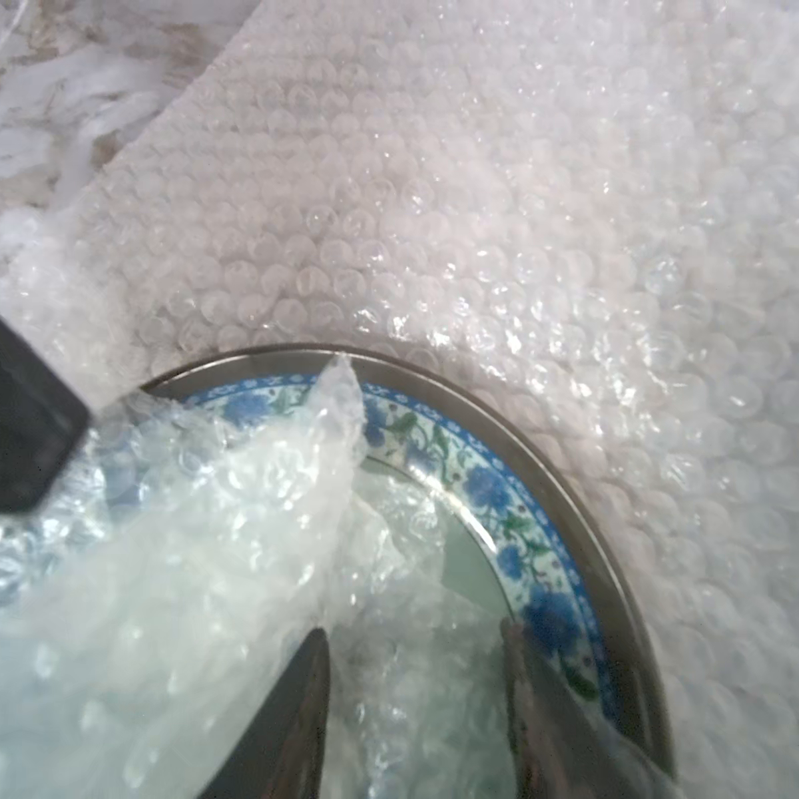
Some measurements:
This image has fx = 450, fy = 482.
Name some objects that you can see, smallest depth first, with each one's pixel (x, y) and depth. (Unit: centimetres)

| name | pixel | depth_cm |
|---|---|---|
| round metal tray | [627, 659] | 9.0 |
| blue floral plate | [552, 571] | 9.8 |

